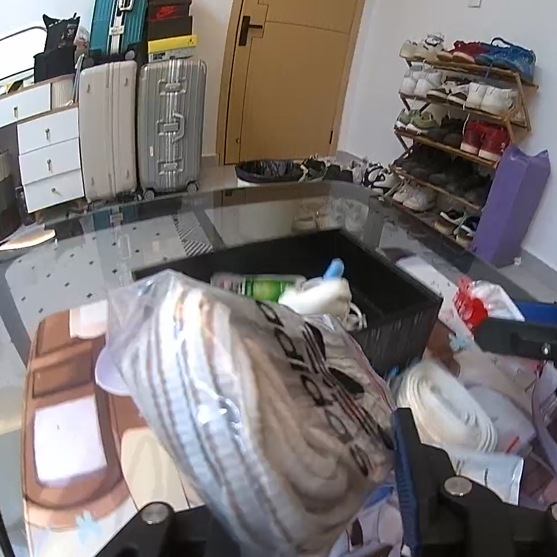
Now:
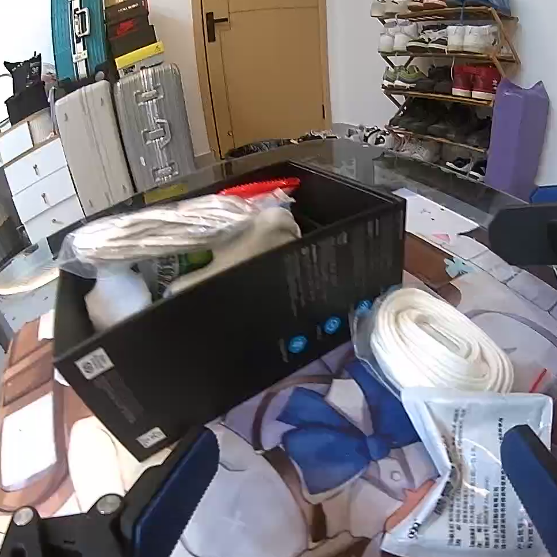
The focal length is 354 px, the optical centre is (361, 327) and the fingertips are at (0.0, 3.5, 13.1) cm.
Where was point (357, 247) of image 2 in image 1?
[404, 331]
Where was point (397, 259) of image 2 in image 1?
[425, 339]
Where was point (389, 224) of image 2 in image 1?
[428, 314]
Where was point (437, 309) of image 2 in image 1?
[447, 382]
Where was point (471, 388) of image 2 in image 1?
[467, 445]
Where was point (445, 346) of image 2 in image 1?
[451, 412]
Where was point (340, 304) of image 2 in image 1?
[380, 369]
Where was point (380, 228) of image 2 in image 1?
[422, 318]
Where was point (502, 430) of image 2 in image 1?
[487, 478]
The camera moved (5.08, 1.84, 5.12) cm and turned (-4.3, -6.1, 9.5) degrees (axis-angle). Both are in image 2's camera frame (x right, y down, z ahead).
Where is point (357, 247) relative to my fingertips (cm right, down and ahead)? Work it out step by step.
Match in image 1: (404, 331)
Lens distortion: small
With the camera's turn undone = (404, 331) rotated by (4.3, 6.1, -9.5) degrees = (441, 294)
Disparity in x = 441 - 357 = 84 px
Pixels from centre = 441 - 361 = 80 px
Depth = (focal length × move right - pixels from centre × move ahead) / disparity = (354 × 5.08 - 80 × 5.12) / 84 = (1798.32 - 409.6) / 84 = 1388.72 / 84 = 16.5 cm
Right of the camera = (x - centre x) × depth / focal length = (357 - 361) × 16.5 / 354 = -0.2 cm
Down from the camera = (y - centre y) × depth / focal length = (247 - 327) × 16.5 / 354 = -3.7 cm
Offset = (right, down, depth) - fingertips = (-0.2, -3.7, 16.5) - (0.0, 3.5, 13.1) = (-0.2, -7.2, 3.4) cm
Would closing now pinch that exact spot? no
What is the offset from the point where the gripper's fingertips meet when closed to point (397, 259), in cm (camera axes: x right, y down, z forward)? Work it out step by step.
Match in image 1: (425, 339)
Lens distortion: small
With the camera's turn undone = (425, 339) rotated by (4.3, 6.1, -9.5) degrees = (464, 298)
Disparity in x = 464 - 397 = 67 px
Pixels from centre = 464 - 361 = 103 px
Depth = (focal length × move right - pixels from centre × move ahead) / disparity = (354 × 5.08 - 103 × 5.12) / 67 = (1798.32 - 527.36) / 67 = 1270.96 / 67 = 19.0 cm
Right of the camera = (x - centre x) × depth / focal length = (397 - 361) × 19.0 / 354 = 1.9 cm
Down from the camera = (y - centre y) × depth / focal length = (259 - 327) × 19.0 / 354 = -3.6 cm
Offset = (right, down, depth) - fingertips = (1.9, -3.6, 19.0) - (0.0, 3.5, 13.1) = (1.9, -7.1, 5.9) cm
Would closing now pinch that exact spot? no
